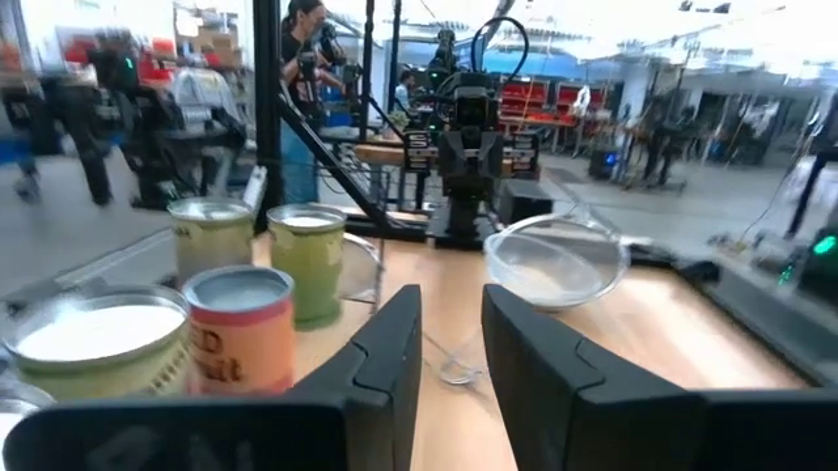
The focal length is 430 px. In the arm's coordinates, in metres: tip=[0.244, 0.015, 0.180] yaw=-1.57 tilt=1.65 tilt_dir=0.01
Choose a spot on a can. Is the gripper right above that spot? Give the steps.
Can: at (240, 296)
Going straight down, the gripper lands: below the image
Error right in the image ≈ -0.119 m
Error up in the image ≈ 0.146 m
Image right, in the arm's axes = (cos(yaw), sin(yaw)) = (cos(-1.57), sin(-1.57)) = (0.001, -1.000)
Image up, in the arm's axes = (-sin(yaw), cos(yaw)) = (1.000, 0.001)
Move = error right × image right + error up × image up = -0.119 × (0.001, -1.000) + 0.146 × (1.000, 0.001) = (0.146, 0.119) m
New position = tip + move = (0.244, 0.015) + (0.146, 0.119) = (0.390, 0.134) m
Distance to move = √(0.146² + 0.119²) = 0.188 m
Lined up (within 0.02 m)? 0.188 ≥ 0.02, so no
